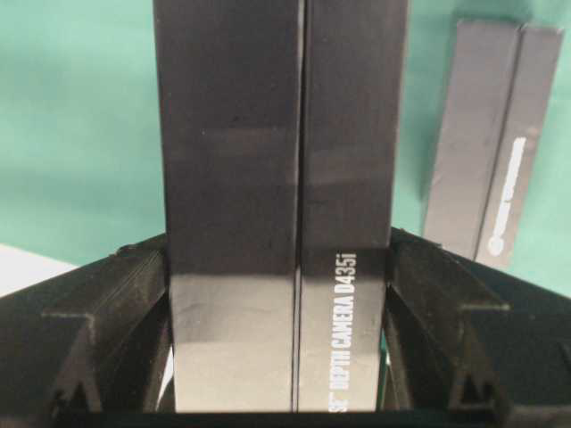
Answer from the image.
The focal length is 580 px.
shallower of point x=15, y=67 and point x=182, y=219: point x=182, y=219
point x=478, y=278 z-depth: 107 mm
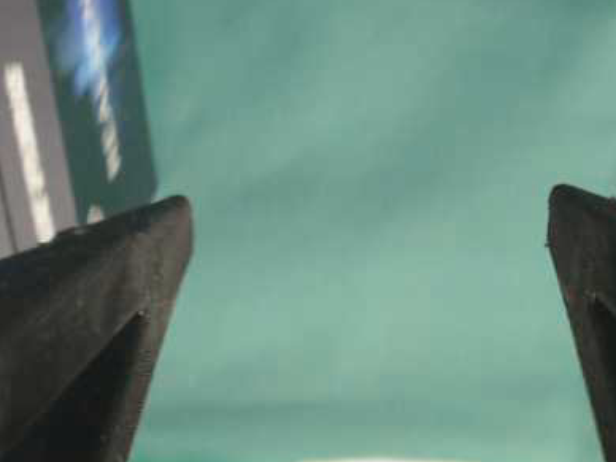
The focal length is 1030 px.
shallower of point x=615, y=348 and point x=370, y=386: point x=615, y=348
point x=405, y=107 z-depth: 391 mm
